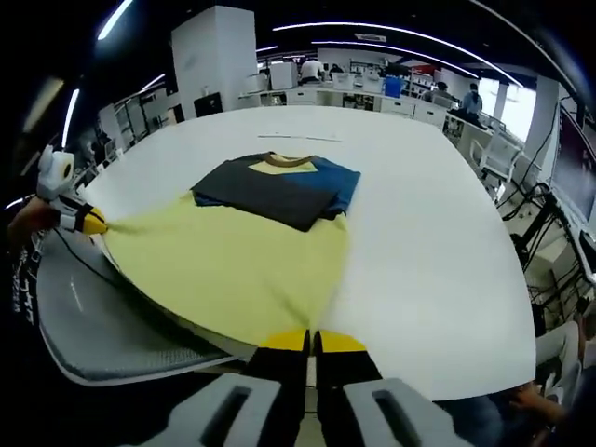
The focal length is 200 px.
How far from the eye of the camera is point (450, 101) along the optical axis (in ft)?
7.856

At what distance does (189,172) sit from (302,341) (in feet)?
1.758

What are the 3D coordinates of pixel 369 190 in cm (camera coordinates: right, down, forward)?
(11.5, -8.9, 34.7)

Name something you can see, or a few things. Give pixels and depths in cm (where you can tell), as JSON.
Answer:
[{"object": "chair", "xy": [102, 317]}, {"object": "table", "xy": [438, 243], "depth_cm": 25.5}]

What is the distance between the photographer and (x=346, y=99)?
12.598 ft

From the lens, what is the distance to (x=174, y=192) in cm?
38.7

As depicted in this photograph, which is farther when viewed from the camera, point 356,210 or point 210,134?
point 210,134

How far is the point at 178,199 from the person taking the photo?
1.154ft

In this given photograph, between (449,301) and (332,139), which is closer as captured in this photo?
(449,301)

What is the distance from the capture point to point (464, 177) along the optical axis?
407 mm

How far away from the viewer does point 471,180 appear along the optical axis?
40.0cm

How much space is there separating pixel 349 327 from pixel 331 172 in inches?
11.63

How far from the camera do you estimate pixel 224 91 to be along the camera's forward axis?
79.60 inches

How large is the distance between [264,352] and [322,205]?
0.824 ft

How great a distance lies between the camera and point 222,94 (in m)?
2.048

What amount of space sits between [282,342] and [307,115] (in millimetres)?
938

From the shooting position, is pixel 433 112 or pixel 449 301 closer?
pixel 449 301

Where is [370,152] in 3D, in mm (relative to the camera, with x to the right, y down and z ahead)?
(167, -229, 471)
